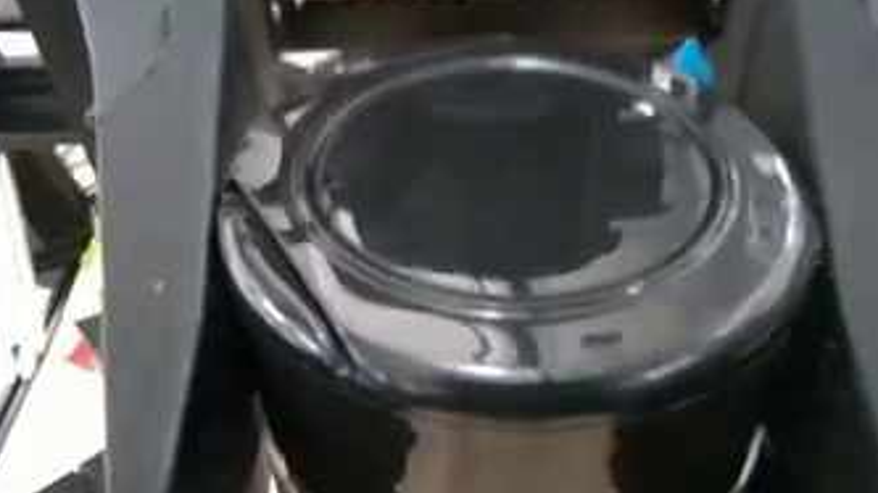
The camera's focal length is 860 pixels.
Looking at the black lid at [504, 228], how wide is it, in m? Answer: Side to side, the width of the black lid at [504, 228] is about 0.043 m.
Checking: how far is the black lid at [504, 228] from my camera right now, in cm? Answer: In this image, the depth of the black lid at [504, 228] is roughly 6.3 cm.
